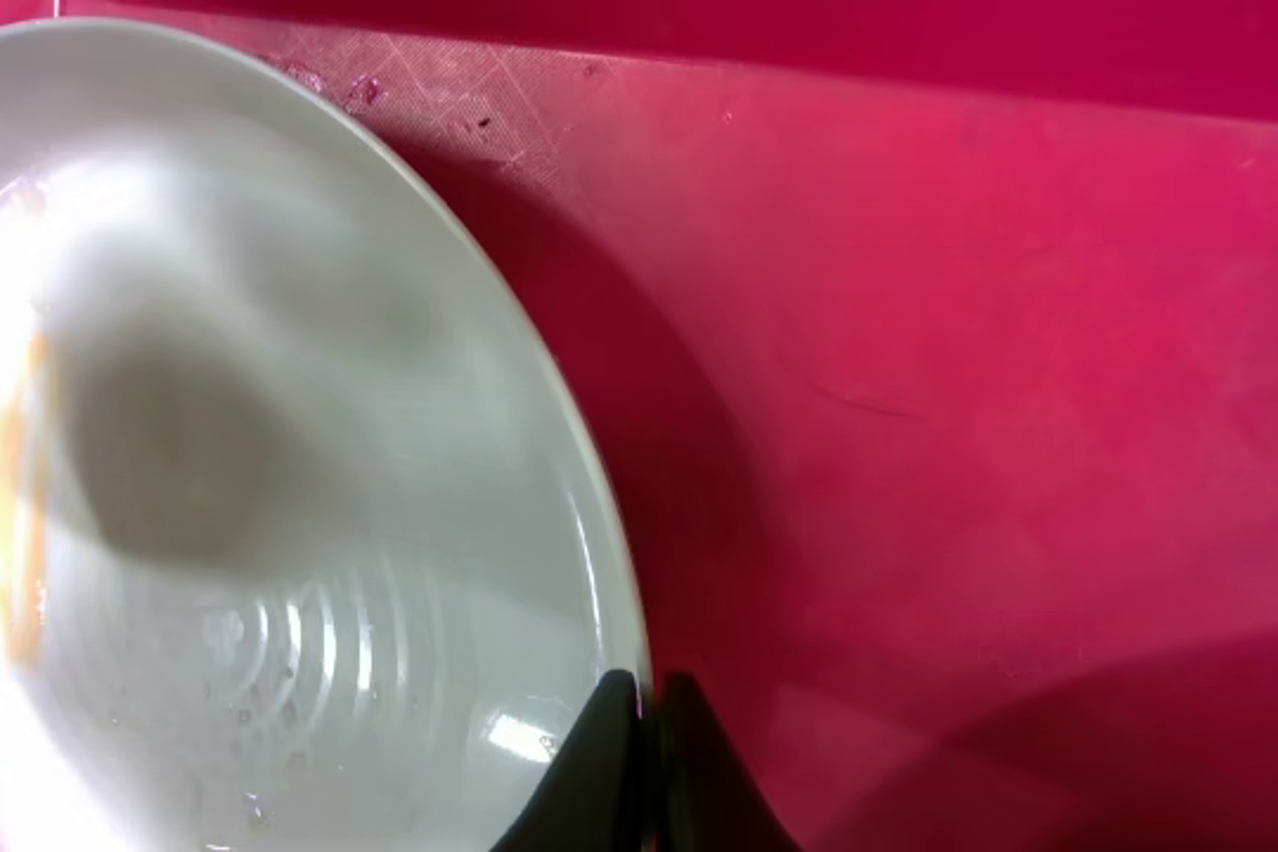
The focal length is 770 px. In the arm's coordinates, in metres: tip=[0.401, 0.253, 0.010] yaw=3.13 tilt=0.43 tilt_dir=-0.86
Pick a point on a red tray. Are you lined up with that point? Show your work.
Red tray: at (978, 327)
Where the gripper would land: (684, 648)
Error right in the image: about 0.037 m
Error up in the image: about 0.046 m
Image right, in the arm's axes = (cos(yaw), sin(yaw)) = (cos(3.13), sin(3.13)) = (-1.000, 0.012)
Image up, in the arm's axes = (-sin(yaw), cos(yaw)) = (-0.012, -1.000)
Move = error right * image right + error up * image up = 0.037 * (-1.000, 0.012) + 0.046 * (-0.012, -1.000) = (-0.038, -0.046) m
New position = tip + move = (0.401, 0.253) + (-0.038, -0.046) = (0.363, 0.207) m
Length of the move = sqrt((-0.038)^2 + (-0.046)^2) = 0.060 m
Lined up (within 0.02 m)? 0.060 >= 0.02, so no
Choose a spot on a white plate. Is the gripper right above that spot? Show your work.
White plate: at (268, 588)
Where the gripper would land: (684, 648)
Error right in the image: about -0.072 m
Error up in the image: about 0.003 m
Image right, in the arm's axes = (cos(yaw), sin(yaw)) = (cos(3.13), sin(3.13)) = (-1.000, 0.012)
Image up, in the arm's axes = (-sin(yaw), cos(yaw)) = (-0.012, -1.000)
Move = error right * image right + error up * image up = -0.072 * (-1.000, 0.012) + 0.003 * (-0.012, -1.000) = (0.072, -0.004) m
New position = tip + move = (0.401, 0.253) + (0.072, -0.004) = (0.473, 0.249) m
Length of the move = sqrt(0.072^2 + (-0.004)^2) = 0.072 m
Lined up (within 0.02 m)? 0.072 >= 0.02, so no
